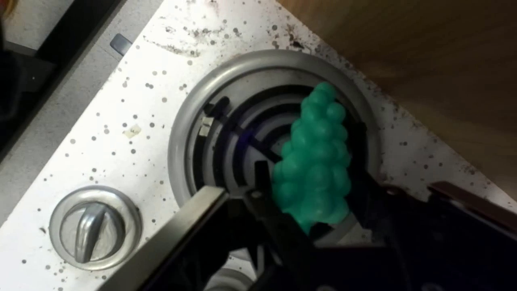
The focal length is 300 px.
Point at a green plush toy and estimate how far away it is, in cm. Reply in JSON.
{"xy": [311, 180], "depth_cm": 14.4}
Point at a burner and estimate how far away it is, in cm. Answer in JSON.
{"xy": [239, 110], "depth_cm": 18.2}
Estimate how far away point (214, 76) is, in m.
0.18
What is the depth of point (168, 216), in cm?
19.7
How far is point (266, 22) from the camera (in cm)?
18.9
